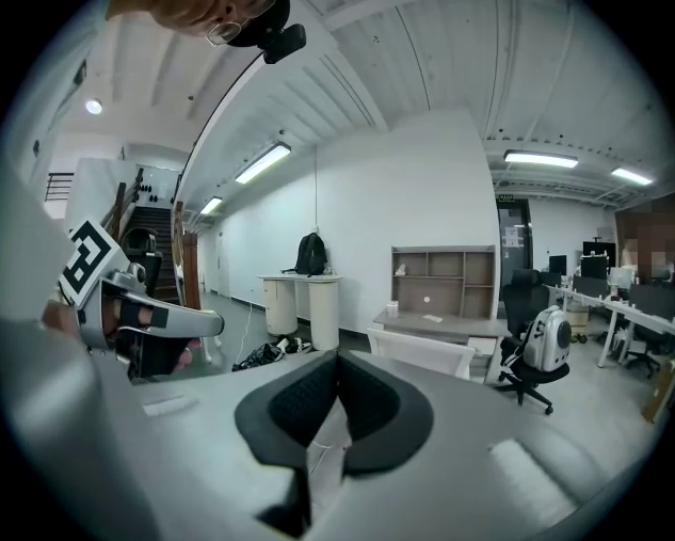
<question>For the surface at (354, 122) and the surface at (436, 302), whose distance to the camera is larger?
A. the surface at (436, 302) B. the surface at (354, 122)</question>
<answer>B.</answer>
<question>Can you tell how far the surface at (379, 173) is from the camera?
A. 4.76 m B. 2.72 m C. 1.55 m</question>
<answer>C.</answer>
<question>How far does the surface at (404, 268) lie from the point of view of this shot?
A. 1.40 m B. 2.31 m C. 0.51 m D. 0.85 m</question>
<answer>A.</answer>
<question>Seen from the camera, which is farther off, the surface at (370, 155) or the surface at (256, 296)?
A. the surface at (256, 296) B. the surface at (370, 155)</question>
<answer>A.</answer>
